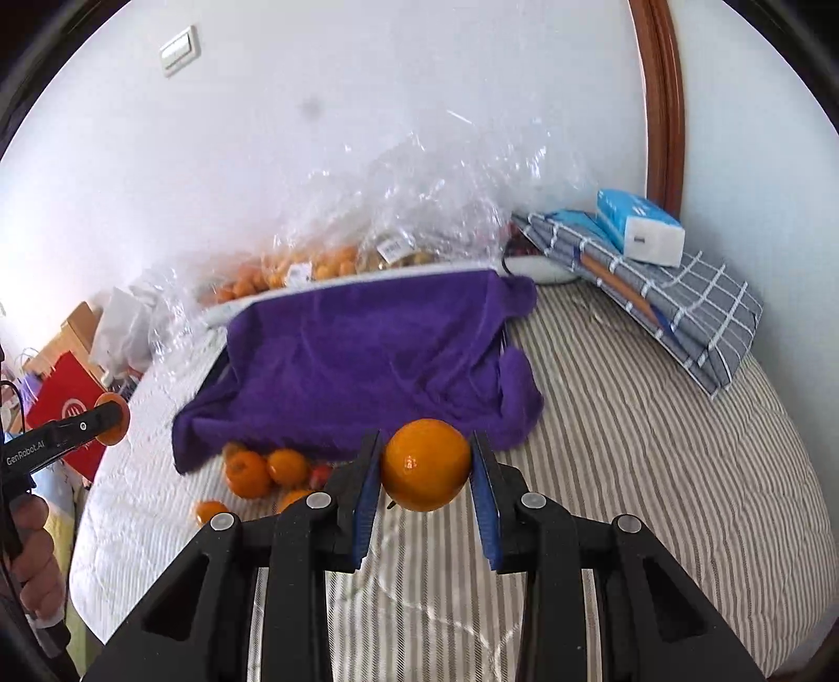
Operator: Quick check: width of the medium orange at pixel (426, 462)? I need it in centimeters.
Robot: 2.9 cm.
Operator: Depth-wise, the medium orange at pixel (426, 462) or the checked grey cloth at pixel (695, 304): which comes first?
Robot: The medium orange.
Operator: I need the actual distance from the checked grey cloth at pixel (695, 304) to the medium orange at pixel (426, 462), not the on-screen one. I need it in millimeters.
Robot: 345 mm.
